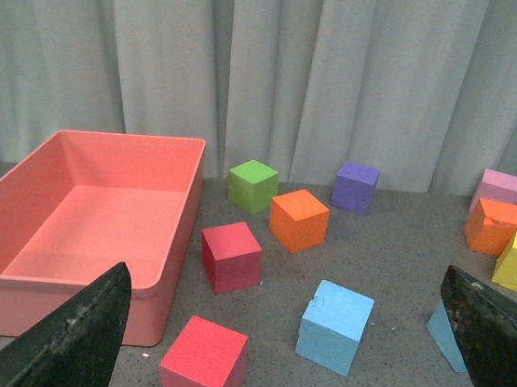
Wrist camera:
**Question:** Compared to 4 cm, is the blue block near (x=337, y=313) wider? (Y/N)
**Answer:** Y

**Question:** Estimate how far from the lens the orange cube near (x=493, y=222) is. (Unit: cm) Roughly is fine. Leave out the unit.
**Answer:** 53

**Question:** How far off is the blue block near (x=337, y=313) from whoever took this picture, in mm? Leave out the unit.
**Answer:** 372

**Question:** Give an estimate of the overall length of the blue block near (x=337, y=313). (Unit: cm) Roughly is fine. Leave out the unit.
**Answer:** 8

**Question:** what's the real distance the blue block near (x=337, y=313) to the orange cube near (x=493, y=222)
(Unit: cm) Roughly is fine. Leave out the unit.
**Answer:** 32

